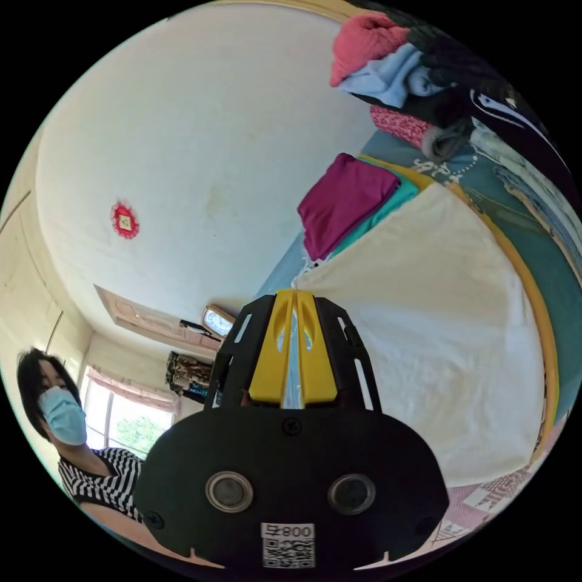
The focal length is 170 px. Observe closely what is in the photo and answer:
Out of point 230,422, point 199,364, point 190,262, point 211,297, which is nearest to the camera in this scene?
point 230,422

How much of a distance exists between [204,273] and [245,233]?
48.9 cm

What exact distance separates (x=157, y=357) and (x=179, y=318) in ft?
7.265

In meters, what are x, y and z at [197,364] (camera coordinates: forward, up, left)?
(2.539, -1.164, 1.627)

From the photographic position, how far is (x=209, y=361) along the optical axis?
267.6 cm

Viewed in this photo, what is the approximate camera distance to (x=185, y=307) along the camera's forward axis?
152.8 cm

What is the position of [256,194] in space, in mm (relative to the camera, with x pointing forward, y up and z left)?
(802, 538, 187)

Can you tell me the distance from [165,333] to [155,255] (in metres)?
1.747

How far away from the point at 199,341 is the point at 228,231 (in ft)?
6.651

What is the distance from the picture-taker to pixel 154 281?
48.93 inches

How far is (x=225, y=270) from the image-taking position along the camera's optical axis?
1.178 m

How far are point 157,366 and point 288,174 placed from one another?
4.068 meters

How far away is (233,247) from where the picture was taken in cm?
103.8

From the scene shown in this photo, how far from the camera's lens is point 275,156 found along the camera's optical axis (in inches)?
25.91

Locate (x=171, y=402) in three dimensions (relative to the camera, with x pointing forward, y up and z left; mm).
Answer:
(2510, -2112, 2396)

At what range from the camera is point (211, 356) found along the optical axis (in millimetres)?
2607

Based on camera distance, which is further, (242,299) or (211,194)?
(242,299)

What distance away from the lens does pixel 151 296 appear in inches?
55.25

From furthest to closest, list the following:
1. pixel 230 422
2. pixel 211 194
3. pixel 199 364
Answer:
1. pixel 199 364
2. pixel 211 194
3. pixel 230 422

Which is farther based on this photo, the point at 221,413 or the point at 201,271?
the point at 201,271

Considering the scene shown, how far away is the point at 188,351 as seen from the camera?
97.14 inches

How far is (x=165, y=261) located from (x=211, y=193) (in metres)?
0.684

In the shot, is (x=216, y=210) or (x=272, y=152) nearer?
(x=272, y=152)
